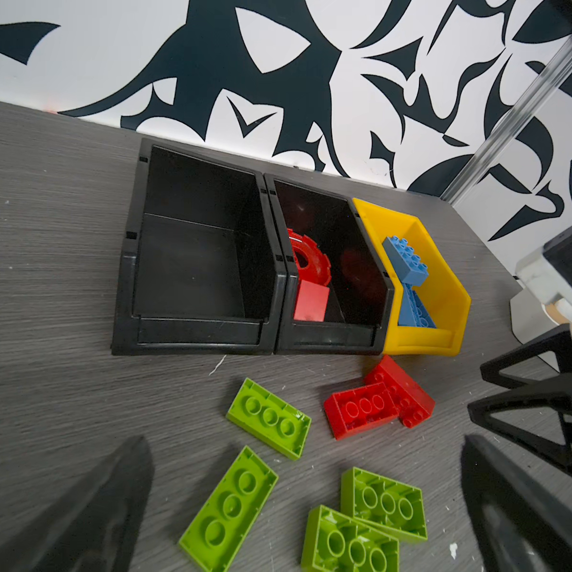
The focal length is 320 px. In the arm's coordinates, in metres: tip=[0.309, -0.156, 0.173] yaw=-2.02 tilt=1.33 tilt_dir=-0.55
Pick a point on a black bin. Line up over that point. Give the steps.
Black bin: at (203, 270)
Spot straight below the gripper: (193, 558)
Offset right in the picture ≈ -0.043 m, ignoring height (the point only appears right of the landing spot because of the viewpoint)
Offset up in the picture ≈ 0.215 m
Picture right, in the arm's axes = (cos(yaw), sin(yaw)) = (cos(-2.02), sin(-2.02)) = (-0.434, -0.901)
Picture up, in the arm's axes = (-sin(yaw), cos(yaw)) = (0.901, -0.434)
Move = offset right * picture right + offset up * picture up = -0.043 * (-0.434, -0.901) + 0.215 * (0.901, -0.434) = (0.212, -0.055) m
Goal = tip + move = (0.309, -0.156) + (0.212, -0.055) = (0.521, -0.211) m
Length of the move = sqrt(0.212^2 + (-0.055)^2) = 0.219 m
Lined up before moving (within 0.02 m)? 0.219 >= 0.02, so no
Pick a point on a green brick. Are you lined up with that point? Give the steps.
Green brick: at (212, 539)
Spot straight below the gripper: (193, 558)
Offset right in the picture ≈ 0.010 m
Offset up in the picture ≈ 0.009 m
Picture right, in the arm's axes = (cos(yaw), sin(yaw)) = (cos(-2.02), sin(-2.02)) = (-0.434, -0.901)
Picture up, in the arm's axes = (-sin(yaw), cos(yaw)) = (0.901, -0.434)
Move = offset right * picture right + offset up * picture up = 0.010 * (-0.434, -0.901) + 0.009 * (0.901, -0.434) = (0.004, -0.013) m
Goal = tip + move = (0.309, -0.156) + (0.004, -0.013) = (0.313, -0.169) m
Length of the move = sqrt(0.004^2 + (-0.013)^2) = 0.014 m
Lined up (within 0.02 m)? 0.014 < 0.02, so yes
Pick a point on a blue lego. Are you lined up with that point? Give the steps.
Blue lego: at (410, 269)
Spot straight below the gripper: (193, 558)
Offset right in the picture ≈ 0.178 m
Offset up in the picture ≈ 0.247 m
Picture right, in the arm's axes = (cos(yaw), sin(yaw)) = (cos(-2.02), sin(-2.02)) = (-0.434, -0.901)
Picture up, in the arm's axes = (-sin(yaw), cos(yaw)) = (0.901, -0.434)
Move = offset right * picture right + offset up * picture up = 0.178 * (-0.434, -0.901) + 0.247 * (0.901, -0.434) = (0.145, -0.268) m
Goal = tip + move = (0.309, -0.156) + (0.145, -0.268) = (0.454, -0.424) m
Length of the move = sqrt(0.145^2 + (-0.268)^2) = 0.305 m
Lined up (within 0.02 m)? 0.305 >= 0.02, so no
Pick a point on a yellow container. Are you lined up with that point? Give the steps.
Yellow container: at (441, 292)
Spot straight below the gripper: (193, 558)
Offset right in the picture ≈ 0.241 m
Offset up in the picture ≈ 0.251 m
Picture right, in the arm's axes = (cos(yaw), sin(yaw)) = (cos(-2.02), sin(-2.02)) = (-0.434, -0.901)
Picture up, in the arm's axes = (-sin(yaw), cos(yaw)) = (0.901, -0.434)
Move = offset right * picture right + offset up * picture up = 0.241 * (-0.434, -0.901) + 0.251 * (0.901, -0.434) = (0.122, -0.326) m
Goal = tip + move = (0.309, -0.156) + (0.122, -0.326) = (0.431, -0.482) m
Length of the move = sqrt(0.122^2 + (-0.326)^2) = 0.348 m
Lined up (within 0.02 m)? 0.348 >= 0.02, so no
